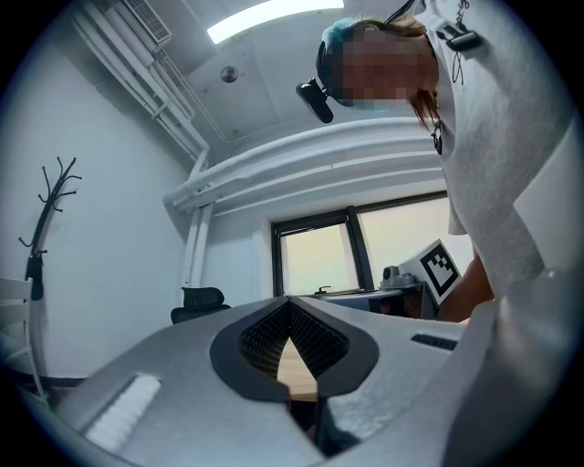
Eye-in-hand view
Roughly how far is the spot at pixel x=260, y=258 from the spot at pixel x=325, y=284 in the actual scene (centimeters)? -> Around 70.5 cm, point to point.
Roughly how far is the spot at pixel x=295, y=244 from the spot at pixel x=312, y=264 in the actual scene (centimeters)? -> Around 30.0 cm, point to point.
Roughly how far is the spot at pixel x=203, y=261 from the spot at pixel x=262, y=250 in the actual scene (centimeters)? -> Around 80.8 cm, point to point.
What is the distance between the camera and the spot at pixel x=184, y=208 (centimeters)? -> Around 150.4 cm.
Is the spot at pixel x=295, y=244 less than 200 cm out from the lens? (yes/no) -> yes
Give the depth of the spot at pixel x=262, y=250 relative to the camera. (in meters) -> That's 1.329 m.
